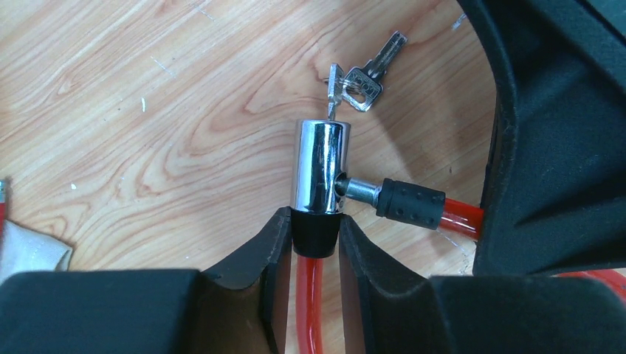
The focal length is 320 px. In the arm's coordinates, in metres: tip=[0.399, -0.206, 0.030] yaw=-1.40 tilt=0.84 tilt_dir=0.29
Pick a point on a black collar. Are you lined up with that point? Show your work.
Black collar: pixel (316, 237)
Where the gripper would land, going straight down: (317, 219)
Gap right in the picture ≈ 0.001 m
Gap up in the picture ≈ -0.006 m
Picture right, in the arm's axes = (cos(yaw), sin(yaw)) = (cos(-1.40), sin(-1.40)) = (0.170, -0.985)
Picture up, in the arm's axes = (-sin(yaw), cos(yaw)) = (0.985, 0.170)
Move = gap right × picture right + gap up × picture up = 0.001 × (0.170, -0.985) + (-0.006) × (0.985, 0.170) = (-0.006, -0.002) m
New position = tip + move = (0.399, -0.206) + (-0.006, -0.002) = (0.393, -0.208) m
Length of the move = √((-0.006)² + (-0.002)²) = 0.006 m
Lined up (within 0.02 m)? 0.006 < 0.02, so yes
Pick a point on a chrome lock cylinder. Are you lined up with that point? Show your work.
Chrome lock cylinder: pixel (319, 165)
Where the gripper would land, going straight down: (317, 219)
Gap right in the picture ≈ 0.002 m
Gap up in the picture ≈ 0.025 m
Picture right, in the arm's axes = (cos(yaw), sin(yaw)) = (cos(-1.40), sin(-1.40)) = (0.170, -0.985)
Picture up, in the arm's axes = (-sin(yaw), cos(yaw)) = (0.985, 0.170)
Move = gap right × picture right + gap up × picture up = 0.002 × (0.170, -0.985) + 0.025 × (0.985, 0.170) = (0.025, 0.002) m
New position = tip + move = (0.399, -0.206) + (0.025, 0.002) = (0.424, -0.204) m
Length of the move = √(0.025² + 0.002²) = 0.025 m
Lined up (within 0.02 m)? 0.025 ≥ 0.02, so no
